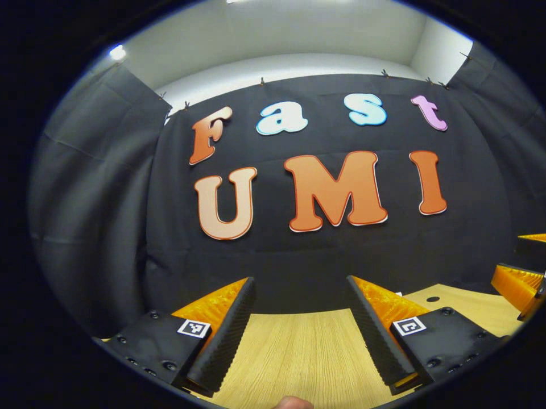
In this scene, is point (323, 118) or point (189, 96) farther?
point (189, 96)

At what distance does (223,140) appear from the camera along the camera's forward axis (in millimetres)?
599

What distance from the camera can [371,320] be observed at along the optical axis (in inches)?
2.39

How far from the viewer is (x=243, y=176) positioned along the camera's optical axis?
545 mm

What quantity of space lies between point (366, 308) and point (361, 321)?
0.01 metres

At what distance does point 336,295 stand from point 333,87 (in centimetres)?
81.4

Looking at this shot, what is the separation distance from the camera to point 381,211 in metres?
0.43

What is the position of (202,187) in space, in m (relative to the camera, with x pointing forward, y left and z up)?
(0.584, 0.242, 0.064)

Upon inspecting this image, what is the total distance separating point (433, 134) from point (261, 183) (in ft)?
2.03

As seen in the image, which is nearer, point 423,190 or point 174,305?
point 423,190

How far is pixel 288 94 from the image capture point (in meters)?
0.57

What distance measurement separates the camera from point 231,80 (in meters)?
0.69

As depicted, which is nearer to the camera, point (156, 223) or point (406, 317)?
point (406, 317)

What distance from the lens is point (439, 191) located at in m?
0.37

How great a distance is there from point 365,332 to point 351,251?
1.367 feet

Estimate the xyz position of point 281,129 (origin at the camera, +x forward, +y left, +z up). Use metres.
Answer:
(0.544, -0.022, 0.277)

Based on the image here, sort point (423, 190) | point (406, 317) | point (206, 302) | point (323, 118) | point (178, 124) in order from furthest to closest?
point (178, 124) > point (323, 118) > point (423, 190) > point (206, 302) > point (406, 317)

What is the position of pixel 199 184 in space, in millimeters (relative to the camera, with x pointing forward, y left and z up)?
(591, 256, 79)

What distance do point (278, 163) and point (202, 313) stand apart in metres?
0.50

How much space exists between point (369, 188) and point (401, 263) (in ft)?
0.88

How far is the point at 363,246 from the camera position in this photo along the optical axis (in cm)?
43.5

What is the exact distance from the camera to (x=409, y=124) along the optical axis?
1.397 feet

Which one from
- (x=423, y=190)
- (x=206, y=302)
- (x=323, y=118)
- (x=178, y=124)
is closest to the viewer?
(x=206, y=302)
